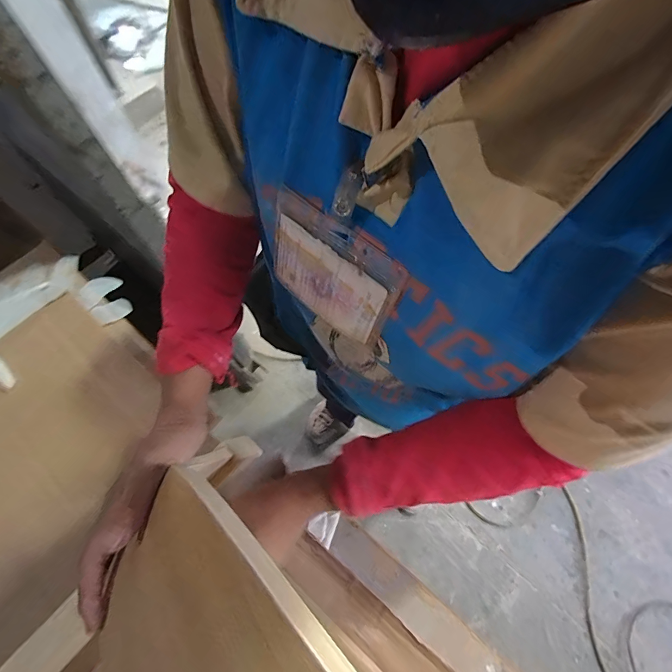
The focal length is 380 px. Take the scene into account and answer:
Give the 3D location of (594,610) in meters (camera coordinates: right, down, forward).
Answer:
(0.702, 0.746, 1.021)

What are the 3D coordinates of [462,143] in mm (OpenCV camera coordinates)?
(52, -79, 155)

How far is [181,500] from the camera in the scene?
0.767 ft

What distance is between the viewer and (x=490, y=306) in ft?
0.607

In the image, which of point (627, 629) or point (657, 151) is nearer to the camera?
point (657, 151)

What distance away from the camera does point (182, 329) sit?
29.6cm

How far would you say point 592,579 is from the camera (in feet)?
3.454

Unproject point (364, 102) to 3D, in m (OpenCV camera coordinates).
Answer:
(0.013, -0.112, 0.180)

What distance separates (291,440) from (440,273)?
115.4 centimetres

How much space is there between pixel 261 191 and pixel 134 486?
0.221m

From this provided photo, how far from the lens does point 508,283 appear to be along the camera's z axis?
17.2 cm

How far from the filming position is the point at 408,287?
214mm

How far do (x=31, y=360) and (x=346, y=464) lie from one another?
0.490 metres

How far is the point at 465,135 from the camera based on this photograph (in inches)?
6.05

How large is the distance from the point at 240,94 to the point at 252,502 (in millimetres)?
306

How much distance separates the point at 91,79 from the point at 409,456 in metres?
1.377

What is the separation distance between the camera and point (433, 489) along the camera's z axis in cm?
28.2

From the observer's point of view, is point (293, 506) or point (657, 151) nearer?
point (657, 151)

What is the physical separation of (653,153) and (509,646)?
128.7cm

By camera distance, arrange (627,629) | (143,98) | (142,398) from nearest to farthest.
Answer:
(142,398) < (627,629) < (143,98)

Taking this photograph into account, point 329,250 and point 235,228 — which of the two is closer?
point 329,250

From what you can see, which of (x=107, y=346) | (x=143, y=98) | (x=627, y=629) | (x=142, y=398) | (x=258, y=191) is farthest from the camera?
(x=143, y=98)

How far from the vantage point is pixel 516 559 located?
1.088m
